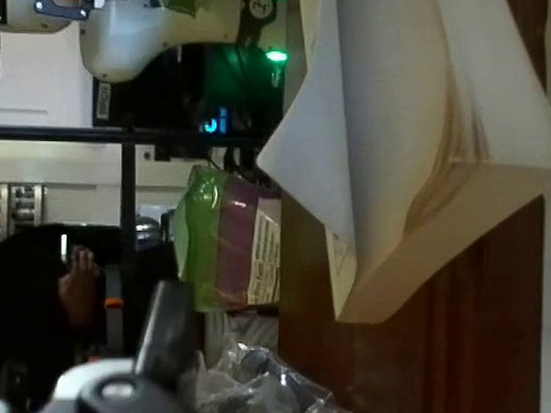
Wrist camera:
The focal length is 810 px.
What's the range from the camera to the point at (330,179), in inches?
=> 10.9 inches.
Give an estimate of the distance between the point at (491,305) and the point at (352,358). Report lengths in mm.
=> 102 millimetres.
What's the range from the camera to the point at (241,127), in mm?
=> 1595 millimetres.
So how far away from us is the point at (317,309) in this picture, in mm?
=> 438 millimetres.
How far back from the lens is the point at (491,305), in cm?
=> 28.5 centimetres.
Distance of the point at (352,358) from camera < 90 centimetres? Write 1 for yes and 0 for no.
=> 1
